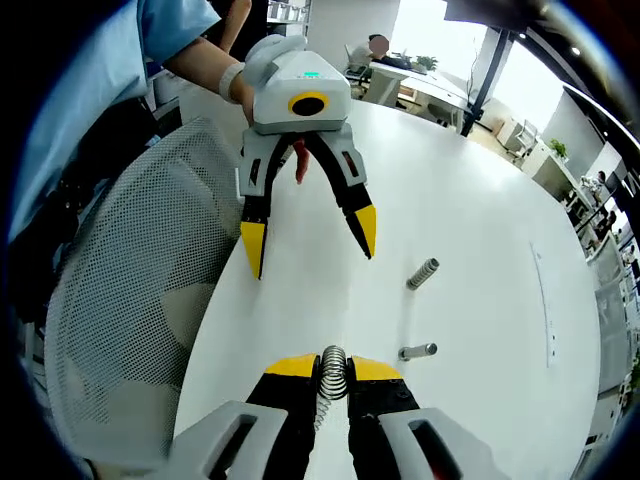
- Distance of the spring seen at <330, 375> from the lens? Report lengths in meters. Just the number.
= 0.093
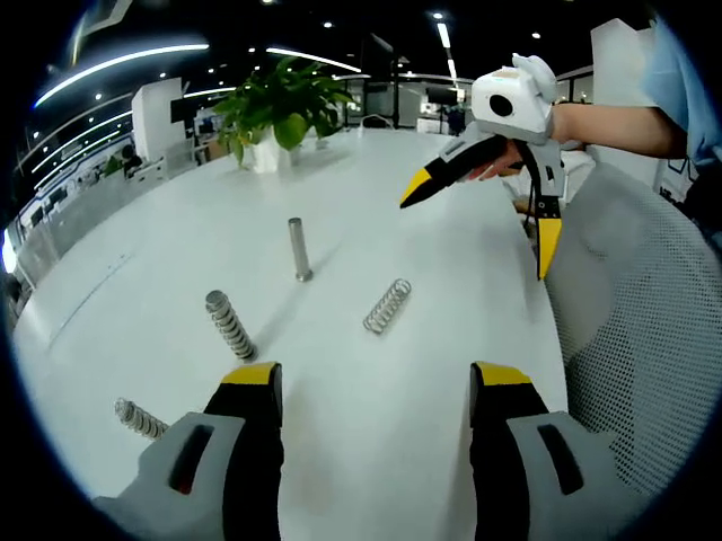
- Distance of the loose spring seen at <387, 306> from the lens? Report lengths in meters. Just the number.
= 0.181
